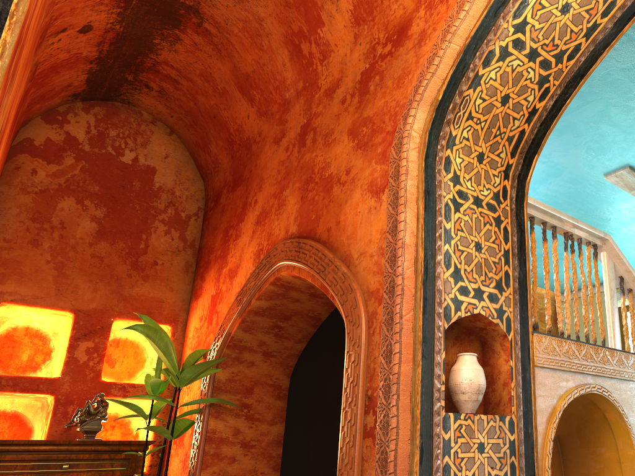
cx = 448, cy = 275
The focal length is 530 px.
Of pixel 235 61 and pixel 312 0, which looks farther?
pixel 235 61

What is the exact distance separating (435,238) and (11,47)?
2.23 m

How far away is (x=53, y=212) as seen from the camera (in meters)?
5.77

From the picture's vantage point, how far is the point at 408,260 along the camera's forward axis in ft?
10.6

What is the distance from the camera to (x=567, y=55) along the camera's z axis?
3833 millimetres

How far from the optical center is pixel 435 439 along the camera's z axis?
306 cm

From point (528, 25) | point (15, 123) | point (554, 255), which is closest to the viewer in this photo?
point (528, 25)

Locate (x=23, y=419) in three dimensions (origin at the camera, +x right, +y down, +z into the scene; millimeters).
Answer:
(-4614, 1587, 5814)

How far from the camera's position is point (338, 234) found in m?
4.06

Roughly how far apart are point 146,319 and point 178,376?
644 mm

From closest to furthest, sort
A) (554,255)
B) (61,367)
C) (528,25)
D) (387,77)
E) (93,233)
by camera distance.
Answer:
1. (528,25)
2. (387,77)
3. (554,255)
4. (61,367)
5. (93,233)

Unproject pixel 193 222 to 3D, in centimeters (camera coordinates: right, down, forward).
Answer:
(-324, -69, 678)

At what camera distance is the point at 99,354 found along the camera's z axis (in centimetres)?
577

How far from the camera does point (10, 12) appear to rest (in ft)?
6.86

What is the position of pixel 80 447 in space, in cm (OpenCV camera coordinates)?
(-340, 162, 498)

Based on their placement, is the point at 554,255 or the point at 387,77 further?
the point at 554,255

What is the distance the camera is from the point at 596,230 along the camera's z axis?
4.91 metres

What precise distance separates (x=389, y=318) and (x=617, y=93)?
3.42 metres

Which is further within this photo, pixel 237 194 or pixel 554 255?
pixel 237 194

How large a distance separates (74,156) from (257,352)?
321 cm

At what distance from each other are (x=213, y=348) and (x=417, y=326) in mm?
3217

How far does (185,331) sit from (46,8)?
3647 mm

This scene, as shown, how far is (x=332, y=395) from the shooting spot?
202 inches
